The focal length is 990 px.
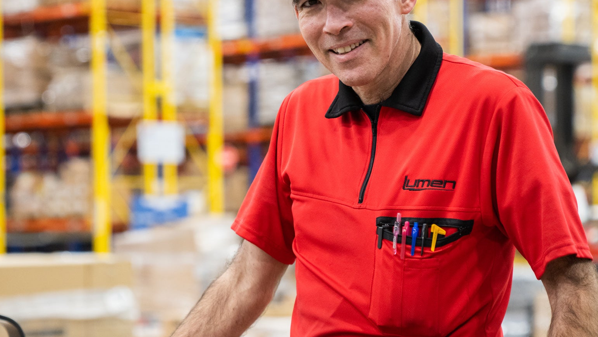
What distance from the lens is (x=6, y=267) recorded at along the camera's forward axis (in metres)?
4.11

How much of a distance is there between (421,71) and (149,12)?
25.0 ft

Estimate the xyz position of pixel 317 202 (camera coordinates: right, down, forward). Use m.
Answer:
(0.03, 0.06, 1.77)

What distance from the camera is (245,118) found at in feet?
35.3

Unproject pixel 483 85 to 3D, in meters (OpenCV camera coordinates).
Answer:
(0.30, -0.14, 1.65)

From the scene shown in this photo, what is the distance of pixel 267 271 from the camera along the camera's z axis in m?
1.99

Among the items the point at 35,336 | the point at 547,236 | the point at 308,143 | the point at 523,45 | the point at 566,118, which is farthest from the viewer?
the point at 523,45

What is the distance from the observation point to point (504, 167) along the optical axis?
1.59m

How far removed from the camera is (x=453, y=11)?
10.7m

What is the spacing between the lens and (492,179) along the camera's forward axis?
1613mm

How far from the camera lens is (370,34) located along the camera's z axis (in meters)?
1.70

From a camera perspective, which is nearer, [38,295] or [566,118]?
[38,295]

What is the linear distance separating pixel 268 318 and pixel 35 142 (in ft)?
23.1

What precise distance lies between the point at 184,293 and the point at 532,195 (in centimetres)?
465

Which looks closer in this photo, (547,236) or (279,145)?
(547,236)

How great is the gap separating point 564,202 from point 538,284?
416 cm

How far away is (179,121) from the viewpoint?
33.3ft

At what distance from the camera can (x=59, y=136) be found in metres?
10.5

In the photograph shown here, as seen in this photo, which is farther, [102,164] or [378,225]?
[102,164]

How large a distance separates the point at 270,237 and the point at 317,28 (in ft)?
1.49

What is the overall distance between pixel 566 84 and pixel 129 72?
3.84 meters

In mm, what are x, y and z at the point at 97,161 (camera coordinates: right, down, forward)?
(-1782, -63, 8727)

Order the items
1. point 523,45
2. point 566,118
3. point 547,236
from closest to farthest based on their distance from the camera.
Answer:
point 547,236 → point 566,118 → point 523,45
